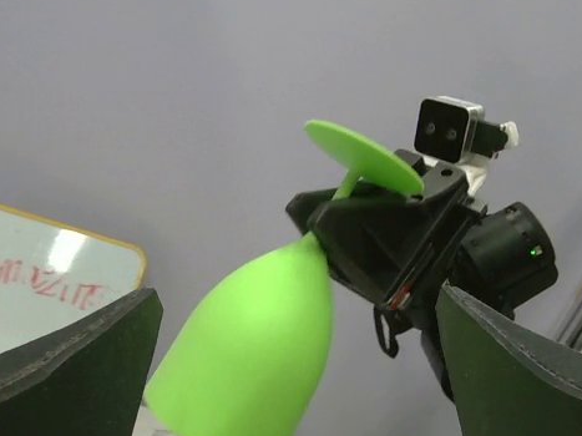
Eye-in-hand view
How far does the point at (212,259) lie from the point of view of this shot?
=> 75.2 cm
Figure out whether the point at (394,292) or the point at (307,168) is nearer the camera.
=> The point at (394,292)
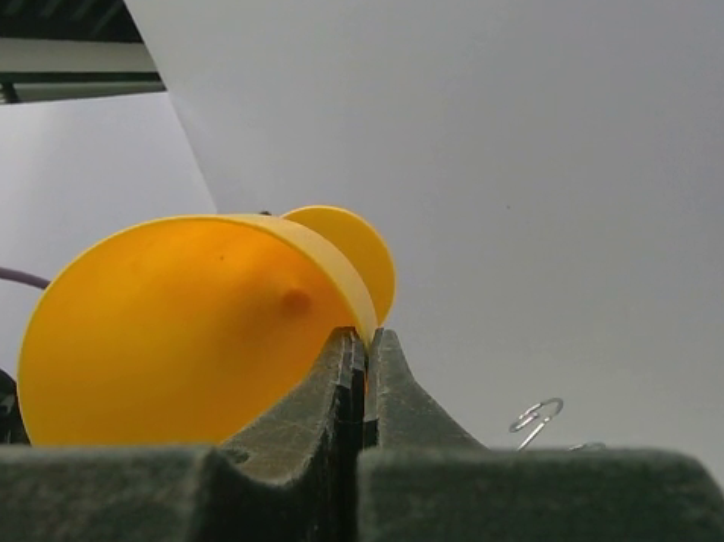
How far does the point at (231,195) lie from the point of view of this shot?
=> 111.7 cm
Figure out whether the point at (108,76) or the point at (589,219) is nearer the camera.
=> The point at (589,219)
